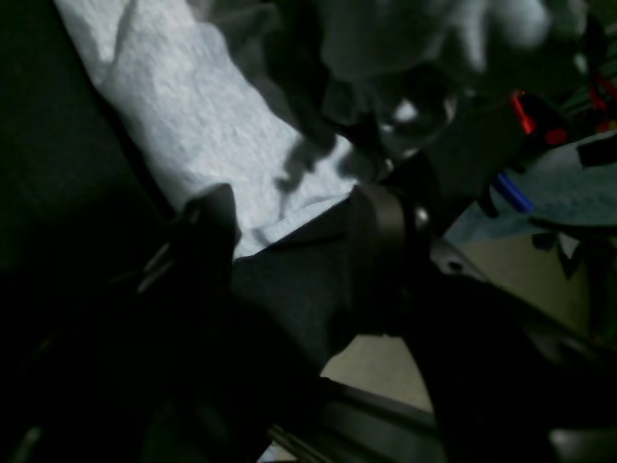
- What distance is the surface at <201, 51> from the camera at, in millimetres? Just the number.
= 205
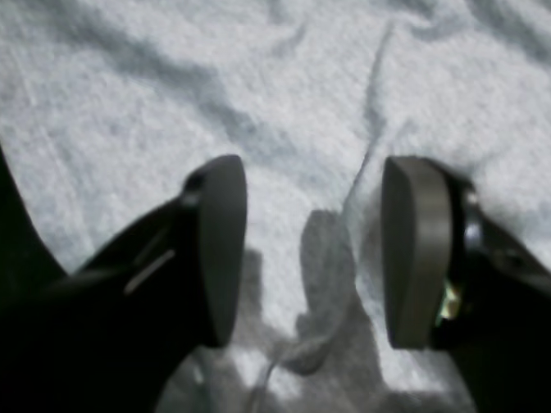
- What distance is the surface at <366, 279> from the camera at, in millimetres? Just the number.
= 188
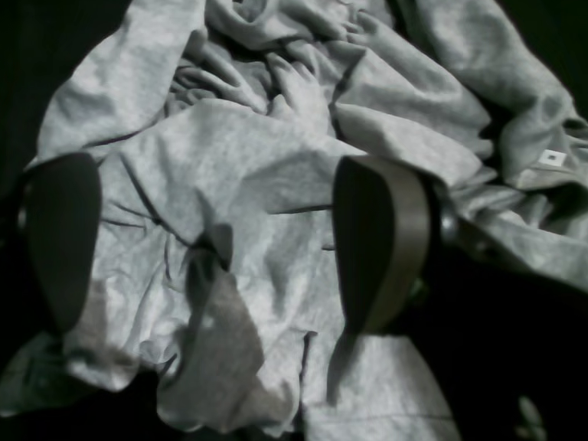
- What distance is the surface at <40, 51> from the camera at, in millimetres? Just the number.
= 290
